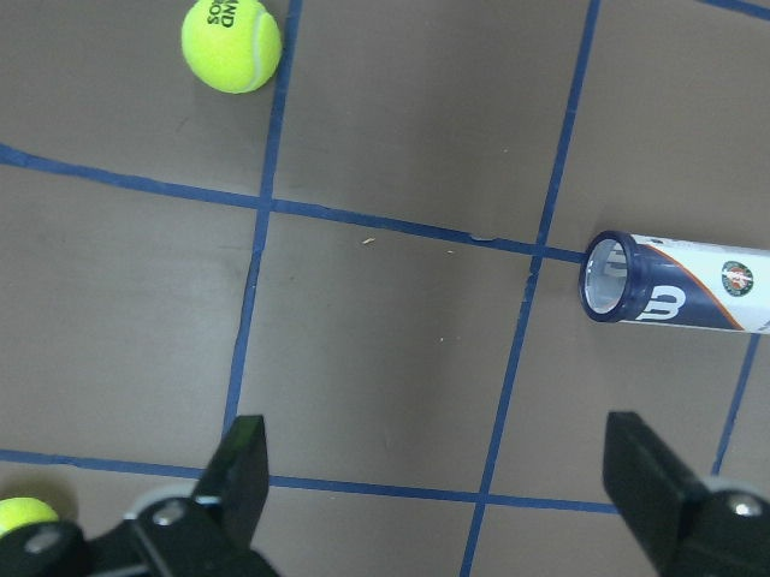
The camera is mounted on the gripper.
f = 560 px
(1) How much reach is still needed along the approach axis to get level with the can at (638, 277)?
[A] 8.9 cm
[B] 5.0 cm
[C] 28.6 cm
[D] 15.9 cm
Solution: C
(2) Figure out whether the can at (638, 277) lies left or right of the hand.
[A] right
[B] left
Solution: A
